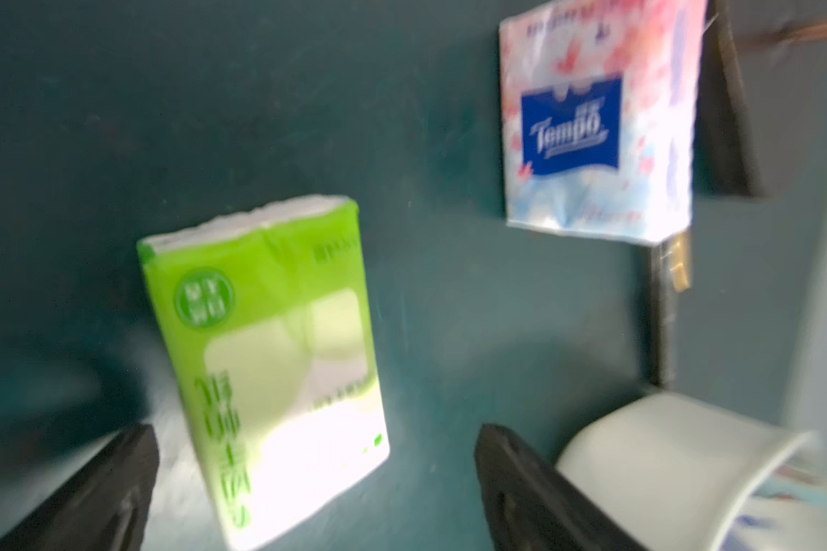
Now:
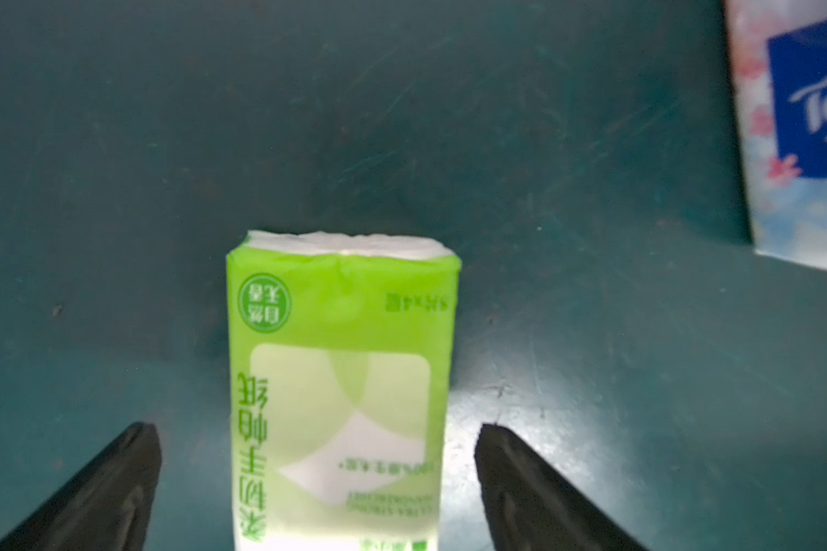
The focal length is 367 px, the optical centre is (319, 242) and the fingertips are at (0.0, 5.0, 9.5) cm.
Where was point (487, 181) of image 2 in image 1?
[379, 164]
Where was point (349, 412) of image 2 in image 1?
[308, 361]
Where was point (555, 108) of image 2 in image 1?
[421, 114]
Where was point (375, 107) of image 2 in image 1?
[302, 89]
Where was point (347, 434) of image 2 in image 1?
[310, 381]
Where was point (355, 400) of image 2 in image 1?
[309, 349]
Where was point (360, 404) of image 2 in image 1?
[314, 351]
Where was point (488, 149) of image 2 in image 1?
[381, 138]
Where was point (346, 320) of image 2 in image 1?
[286, 283]
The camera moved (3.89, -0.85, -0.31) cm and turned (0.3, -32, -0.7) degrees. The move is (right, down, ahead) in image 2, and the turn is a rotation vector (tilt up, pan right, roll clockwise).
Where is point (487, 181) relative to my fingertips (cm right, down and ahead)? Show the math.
Same point in image 1: (379, 164)
Lens distortion: small
Without the rotation = (379, 164) rotated by (-0.3, 32, 0.7) degrees = (642, 144)
Parallax in x = 642 - 487 = 155 px
Pixels from centre = 642 - 319 = 323 px
Depth = (focal length * move right - pixels from centre * move ahead) / parallax = (367 * 3.89 - 323 * (-0.31)) / 155 = (1427.63 - (-100.13)) / 155 = 1527.76 / 155 = 9.9 cm
Right of the camera = (x - centre x) * depth / focal length = (487 - 319) * 9.9 / 367 = 4.5 cm
Down from the camera = (y - centre y) * depth / focal length = (181 - 242) * 9.9 / 367 = -1.6 cm
Offset = (right, down, depth) - fingertips = (4.5, -1.6, 9.9) - (0.0, 5.0, 9.5) = (4.5, -6.6, 0.4) cm
If I closed now, would that point be between the fingertips? no
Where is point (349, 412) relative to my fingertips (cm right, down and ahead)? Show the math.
Same point in image 1: (308, 361)
Lens distortion: small
Without the rotation = (308, 361) rotated by (-0.3, 32, 0.7) degrees = (532, 383)
Parallax in x = 532 - 349 = 183 px
Pixels from centre = 532 - 319 = 213 px
Depth = (focal length * move right - pixels from centre * move ahead) / parallax = (367 * 3.89 - 213 * (-0.31)) / 183 = (1427.63 - (-66.03)) / 183 = 1493.66 / 183 = 8.2 cm
Right of the camera ≈ 0.7 cm
Down from the camera ≈ 3.6 cm
Offset = (right, down, depth) - fingertips = (0.7, 3.6, 8.2) - (0.0, 5.0, 9.5) = (0.7, -1.4, -1.3) cm
If I closed now, would that point be between the fingertips? no
